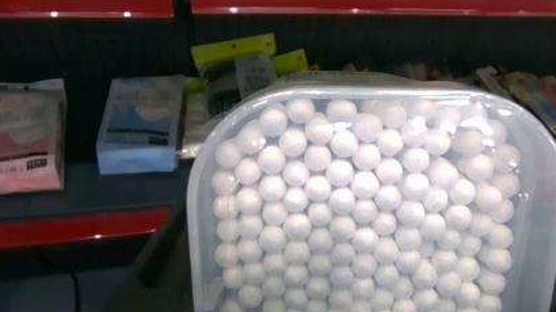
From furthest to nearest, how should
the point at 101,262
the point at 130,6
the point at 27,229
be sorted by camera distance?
the point at 101,262, the point at 27,229, the point at 130,6

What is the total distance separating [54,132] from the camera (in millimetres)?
749

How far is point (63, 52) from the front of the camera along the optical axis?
823mm

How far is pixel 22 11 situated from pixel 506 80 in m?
0.855

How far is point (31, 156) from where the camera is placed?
0.724 meters

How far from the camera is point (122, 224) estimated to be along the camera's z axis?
2.428 feet

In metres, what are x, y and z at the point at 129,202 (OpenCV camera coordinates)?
(-0.234, 0.076, 0.731)

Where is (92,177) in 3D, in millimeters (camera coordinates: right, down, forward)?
(-296, 35, 749)

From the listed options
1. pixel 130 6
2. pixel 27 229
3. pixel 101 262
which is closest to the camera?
pixel 130 6

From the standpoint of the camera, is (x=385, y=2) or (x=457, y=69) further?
(x=457, y=69)

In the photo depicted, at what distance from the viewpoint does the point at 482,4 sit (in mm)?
451

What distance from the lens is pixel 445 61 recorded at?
3.008 feet

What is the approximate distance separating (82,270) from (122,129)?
1.544 ft

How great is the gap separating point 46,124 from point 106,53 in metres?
0.164

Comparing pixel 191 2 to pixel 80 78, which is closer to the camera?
pixel 191 2

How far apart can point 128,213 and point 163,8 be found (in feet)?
1.344

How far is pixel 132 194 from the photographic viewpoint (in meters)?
0.739

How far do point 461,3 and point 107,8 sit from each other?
335mm

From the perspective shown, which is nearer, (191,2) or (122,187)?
(191,2)

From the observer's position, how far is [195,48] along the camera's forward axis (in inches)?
32.70

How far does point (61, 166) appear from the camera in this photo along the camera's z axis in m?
0.739

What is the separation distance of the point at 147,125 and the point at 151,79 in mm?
111

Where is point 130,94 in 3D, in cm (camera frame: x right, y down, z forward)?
(-25.2, -10.5, 80.3)
